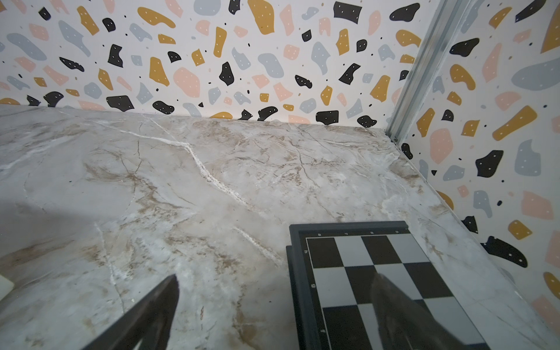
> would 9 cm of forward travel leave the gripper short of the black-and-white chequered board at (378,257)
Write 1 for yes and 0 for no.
0
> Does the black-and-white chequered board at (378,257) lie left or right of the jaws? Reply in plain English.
The black-and-white chequered board at (378,257) lies to the gripper's right.
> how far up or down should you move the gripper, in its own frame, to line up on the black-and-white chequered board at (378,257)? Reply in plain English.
The up/down move of the end effector in its own frame that lines it up with the black-and-white chequered board at (378,257) is 5.2 cm down.
